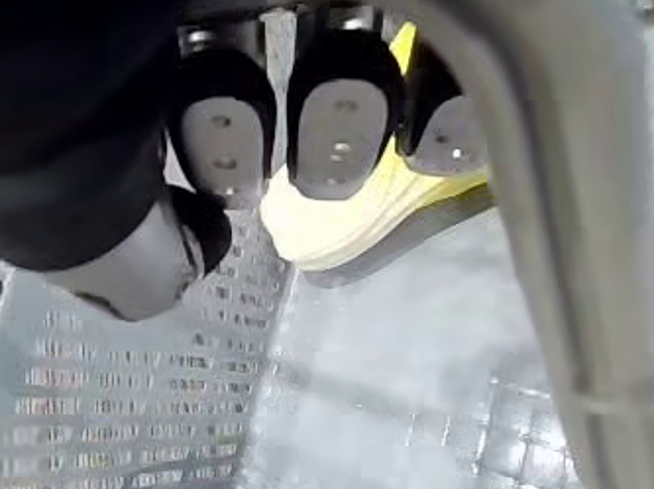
Tell me the distance between the camera and the spot at pixel (605, 323).
8.7 centimetres.
Distance from camera: which is greater, the spot at pixel (285, 356) or the spot at pixel (564, 136)?
The spot at pixel (285, 356).
Compute the depth of the spot at pixel (244, 110) in camera coordinates.
9.4 centimetres.
Distance of the spot at pixel (446, 387) from the lens?
39.7 centimetres.
Could you figure out which of the spot at pixel (413, 293) and the spot at pixel (582, 342) is farther away?
The spot at pixel (413, 293).
